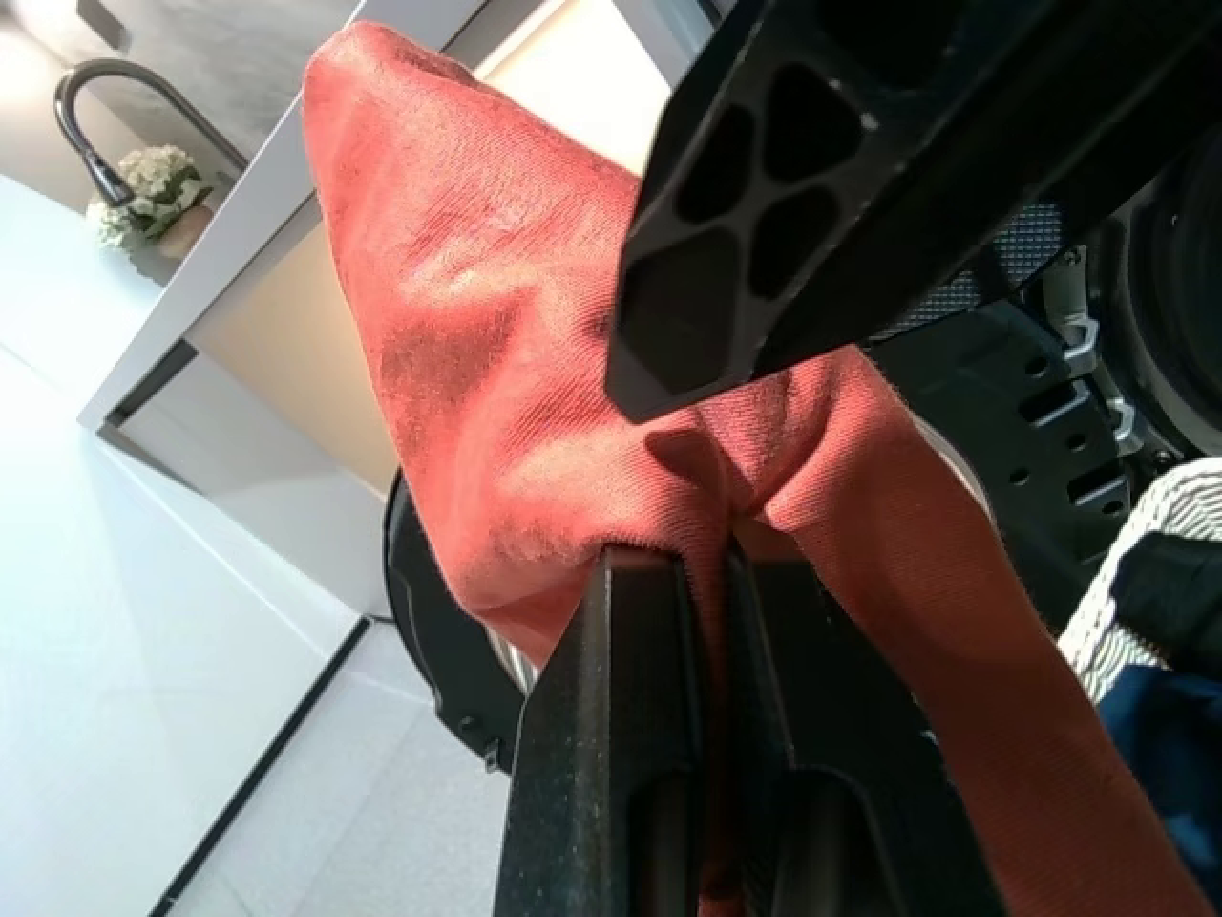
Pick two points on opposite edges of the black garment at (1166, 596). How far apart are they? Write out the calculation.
Real span: about 6.2 cm
Opposite edges: (1166, 535), (1166, 660)
Span in the image = 660 - 535 = 125 px
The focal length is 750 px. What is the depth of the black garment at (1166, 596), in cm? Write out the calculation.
Distance from the camera = focal length * real span / span in the image = 750 * 6.2 / 125 = 37.2 cm
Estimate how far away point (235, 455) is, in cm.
121.0
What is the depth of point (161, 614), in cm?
152.9
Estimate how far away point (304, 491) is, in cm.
119.0
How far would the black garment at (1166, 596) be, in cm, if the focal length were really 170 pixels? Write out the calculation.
Distance from the camera = focal length * real span / span in the image = 170 * 6.2 / 125 = 8.4 cm
